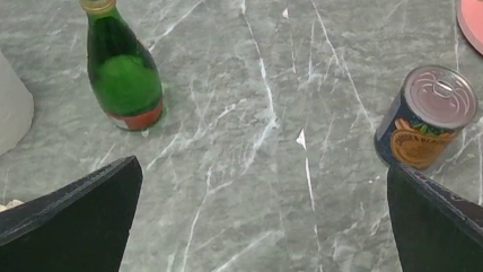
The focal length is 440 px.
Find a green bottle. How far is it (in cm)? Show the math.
Position in the image: (124, 77)
Endpoints: (87, 68), (139, 42)
Apparent span = √((139 - 87)² + (68 - 42)²) = 58 px
Real span ≈ 5.5 cm
Distance from the camera = focal length · real span / apparent span = 440 · 5.5 / 58 = 41.7 cm
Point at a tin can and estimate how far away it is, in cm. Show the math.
Position in the image: (435, 104)
Endpoints: (392, 102), (455, 136)
Apparent span = √((455 - 392)² + (136 - 102)²) = 72 px
Real span ≈ 6.8 cm
Distance from the camera = focal length · real span / apparent span = 440 · 6.8 / 72 = 41.6 cm
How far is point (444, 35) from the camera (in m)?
0.619
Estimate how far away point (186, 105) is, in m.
0.519
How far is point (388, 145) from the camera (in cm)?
47.8
